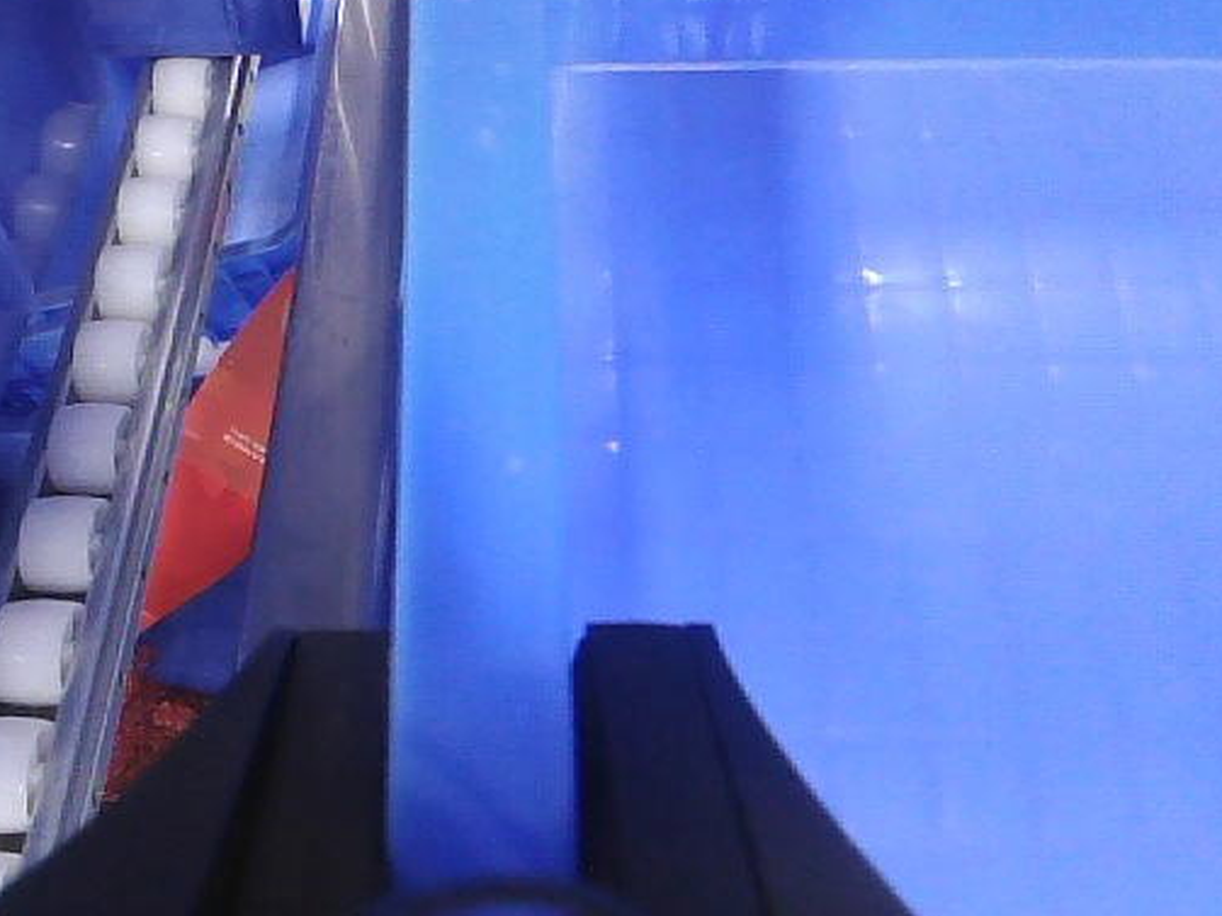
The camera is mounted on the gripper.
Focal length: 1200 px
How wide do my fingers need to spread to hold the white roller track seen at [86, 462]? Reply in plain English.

0.024 metres wide.

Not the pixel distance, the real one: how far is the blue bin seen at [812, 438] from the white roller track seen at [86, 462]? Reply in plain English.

Roughly 0.244 metres.

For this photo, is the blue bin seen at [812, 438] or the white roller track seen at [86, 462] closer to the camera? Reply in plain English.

The blue bin is in front.

